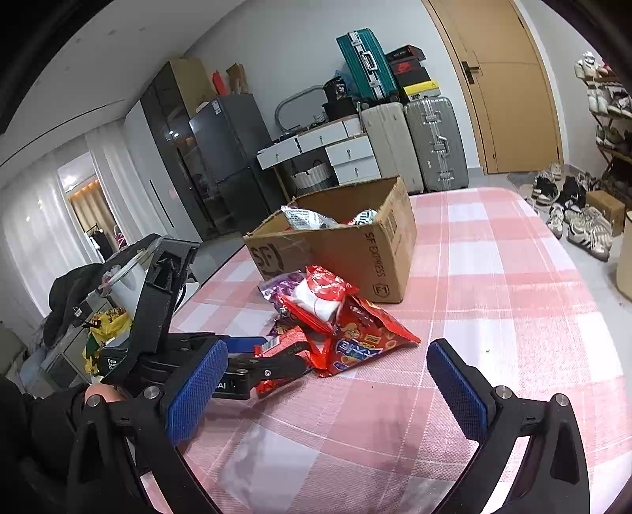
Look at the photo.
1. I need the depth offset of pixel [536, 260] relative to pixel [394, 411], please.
Approx. 59 mm.
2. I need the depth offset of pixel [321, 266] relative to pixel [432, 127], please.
Approx. -1049 mm.
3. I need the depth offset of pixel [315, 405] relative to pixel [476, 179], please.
Approx. -1529 mm.
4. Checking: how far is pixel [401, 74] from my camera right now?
Approx. 1264 mm.
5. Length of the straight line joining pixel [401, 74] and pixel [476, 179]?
Approx. 1092 mm.
